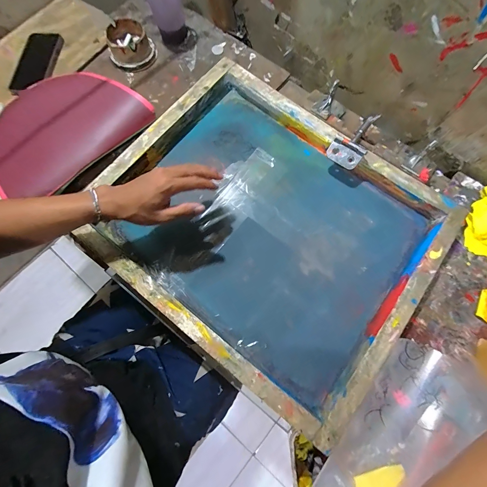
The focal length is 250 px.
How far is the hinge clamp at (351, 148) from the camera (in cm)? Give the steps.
Edge pixels: (379, 114), (340, 166)
Actual size ≈ 12.1 cm
Size in pixels = sqrt((379 - 340)^2 + (166 - 114)^2) = 65 px
Distance = focal length * actual size / size in pixels = 250 * 12.1 / 65 = 46.5 cm
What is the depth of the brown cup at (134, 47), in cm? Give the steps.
Edge pixels: (130, 18), (130, 71)
Actual size ≈ 11.7 cm
Size in pixels = 71 - 18 = 53 px
Distance = focal length * actual size / size in pixels = 250 * 11.7 / 53 = 55.2 cm
